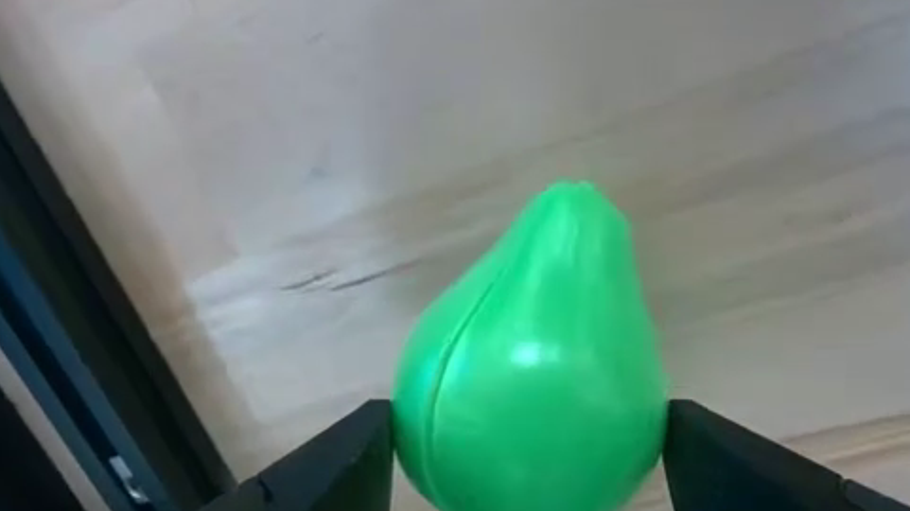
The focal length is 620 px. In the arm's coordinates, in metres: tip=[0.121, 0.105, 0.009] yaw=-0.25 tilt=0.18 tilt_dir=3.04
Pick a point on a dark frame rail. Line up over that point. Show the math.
Dark frame rail: at (8, 339)
Going straight down, the gripper lands at: (542, 432)
Error right in the image: about -0.121 m
Error up in the image: about 0.005 m
Image right, in the arm's axes = (cos(yaw), sin(yaw)) = (cos(-0.25), sin(-0.25)) = (0.969, -0.247)
Image up, in the arm's axes = (-sin(yaw), cos(yaw)) = (0.247, 0.969)
Move = error right * image right + error up * image up = -0.121 * (0.969, -0.247) + 0.005 * (0.247, 0.969) = (-0.116, 0.035) m
New position = tip + move = (0.121, 0.105) + (-0.116, 0.035) = (0.005, 0.140) m
Length of the move = sqrt((-0.116)^2 + 0.035^2) = 0.121 m
Lined up before moving (within 0.02 m)? 0.121 >= 0.02, so no
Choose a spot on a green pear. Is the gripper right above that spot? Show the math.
Green pear: at (532, 366)
Going straight down, the gripper lands at: (542, 432)
Error right in the image: about -0.001 m
Error up in the image: about 0.017 m
Image right, in the arm's axes = (cos(yaw), sin(yaw)) = (cos(-0.25), sin(-0.25)) = (0.969, -0.247)
Image up, in the arm's axes = (-sin(yaw), cos(yaw)) = (0.247, 0.969)
Move = error right * image right + error up * image up = -0.001 * (0.969, -0.247) + 0.017 * (0.247, 0.969) = (0.003, 0.017) m
New position = tip + move = (0.121, 0.105) + (0.003, 0.017) = (0.124, 0.122) m
Length of the move = sqrt(0.003^2 + 0.017^2) = 0.017 m
Lined up (within 0.02 m)? 0.017 < 0.02, so yes
